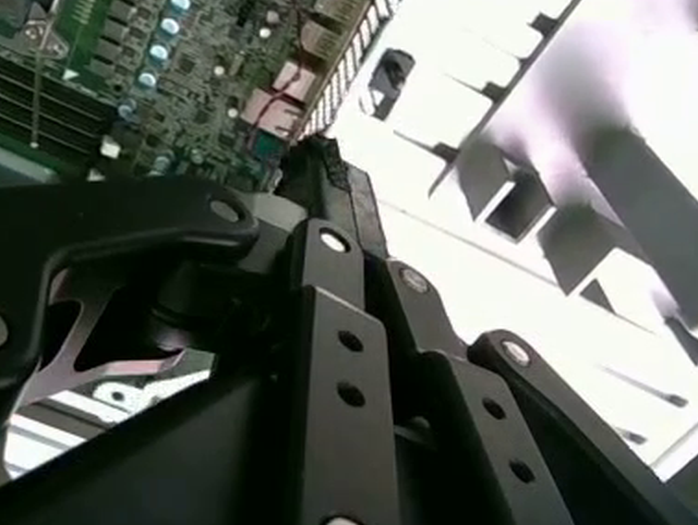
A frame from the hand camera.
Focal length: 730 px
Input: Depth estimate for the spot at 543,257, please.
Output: 0.437 meters
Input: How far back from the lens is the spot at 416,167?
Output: 0.400 meters
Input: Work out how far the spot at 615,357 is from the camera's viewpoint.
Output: 0.482 meters
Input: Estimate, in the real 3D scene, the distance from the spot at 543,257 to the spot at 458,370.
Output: 0.347 meters
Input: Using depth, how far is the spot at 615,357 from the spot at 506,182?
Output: 0.182 meters
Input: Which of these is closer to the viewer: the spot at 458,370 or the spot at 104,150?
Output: The spot at 458,370
